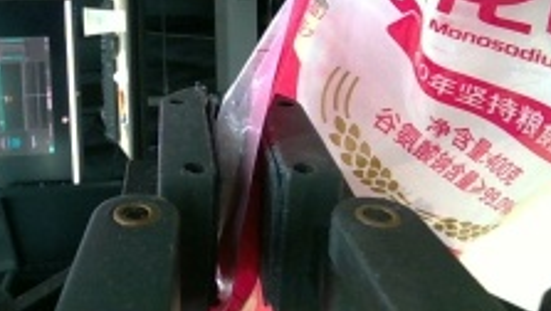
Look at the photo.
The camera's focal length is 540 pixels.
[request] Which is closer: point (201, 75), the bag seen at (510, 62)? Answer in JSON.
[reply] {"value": "bag seen at (510, 62)"}
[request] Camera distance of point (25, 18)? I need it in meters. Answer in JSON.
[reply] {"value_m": 1.6}
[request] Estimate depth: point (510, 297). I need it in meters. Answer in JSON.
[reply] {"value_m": 0.3}
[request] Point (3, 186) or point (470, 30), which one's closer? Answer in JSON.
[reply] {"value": "point (470, 30)"}
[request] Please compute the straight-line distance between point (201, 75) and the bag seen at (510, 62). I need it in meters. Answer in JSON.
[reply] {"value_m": 2.0}
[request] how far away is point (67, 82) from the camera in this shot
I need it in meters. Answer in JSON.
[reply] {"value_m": 1.7}
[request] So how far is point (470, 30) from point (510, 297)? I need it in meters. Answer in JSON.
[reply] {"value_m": 0.2}
